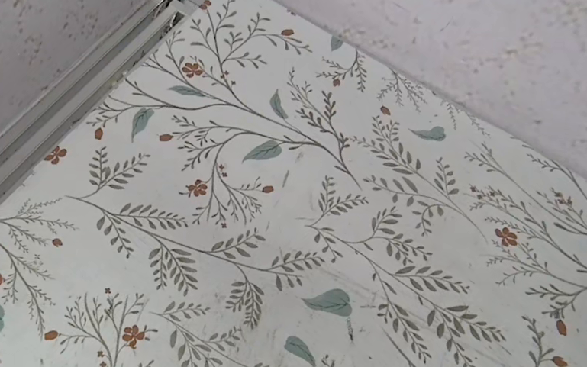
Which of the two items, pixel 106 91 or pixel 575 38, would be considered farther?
pixel 575 38

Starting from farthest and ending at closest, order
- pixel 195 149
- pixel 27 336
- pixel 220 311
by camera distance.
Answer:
1. pixel 195 149
2. pixel 220 311
3. pixel 27 336

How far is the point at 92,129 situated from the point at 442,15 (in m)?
0.285

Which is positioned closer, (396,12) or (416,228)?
(416,228)

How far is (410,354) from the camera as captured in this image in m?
0.339

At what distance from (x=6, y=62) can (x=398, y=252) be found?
0.317 m

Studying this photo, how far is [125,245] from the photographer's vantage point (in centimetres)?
32.3

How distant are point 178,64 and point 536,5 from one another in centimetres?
25.7

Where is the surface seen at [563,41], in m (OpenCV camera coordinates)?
(0.181, -0.088, 0.442)

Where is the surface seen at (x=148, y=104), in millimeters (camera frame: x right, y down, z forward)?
(-112, -57, 390)

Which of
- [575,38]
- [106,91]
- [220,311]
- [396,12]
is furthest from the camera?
[396,12]

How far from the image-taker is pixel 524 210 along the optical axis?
0.427m

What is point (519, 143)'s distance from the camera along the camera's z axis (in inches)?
18.14

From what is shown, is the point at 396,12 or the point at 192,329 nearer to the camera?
the point at 192,329

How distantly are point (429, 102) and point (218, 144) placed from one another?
0.178 meters

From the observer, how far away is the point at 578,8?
0.428m

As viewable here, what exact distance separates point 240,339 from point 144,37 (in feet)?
0.916

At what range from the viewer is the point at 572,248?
0.418 meters

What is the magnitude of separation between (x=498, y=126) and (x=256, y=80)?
204 mm

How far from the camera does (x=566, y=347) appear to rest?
37.2 cm

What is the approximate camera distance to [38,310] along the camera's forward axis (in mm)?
283

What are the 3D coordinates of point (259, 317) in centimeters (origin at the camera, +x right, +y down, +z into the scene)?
(-2.3, 8.0, 32.2)

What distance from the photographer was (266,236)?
35.6cm
